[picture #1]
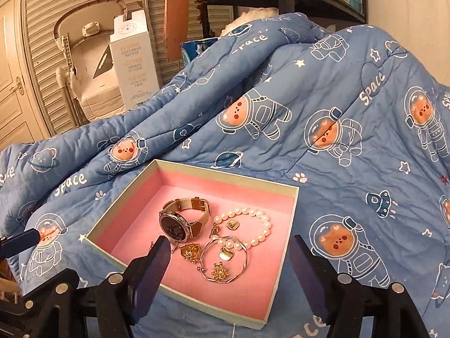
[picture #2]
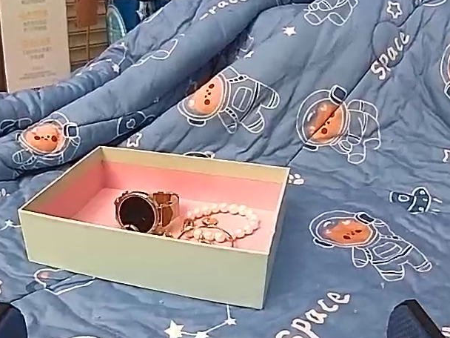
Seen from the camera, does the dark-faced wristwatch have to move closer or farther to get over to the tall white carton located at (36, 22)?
farther

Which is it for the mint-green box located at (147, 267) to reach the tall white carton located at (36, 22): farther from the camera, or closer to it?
farther

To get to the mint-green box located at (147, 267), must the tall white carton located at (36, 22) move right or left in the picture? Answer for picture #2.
right

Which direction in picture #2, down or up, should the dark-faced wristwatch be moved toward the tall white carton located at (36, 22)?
up

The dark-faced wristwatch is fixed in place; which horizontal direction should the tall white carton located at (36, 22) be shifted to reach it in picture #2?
right

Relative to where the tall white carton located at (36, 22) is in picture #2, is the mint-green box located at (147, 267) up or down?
down

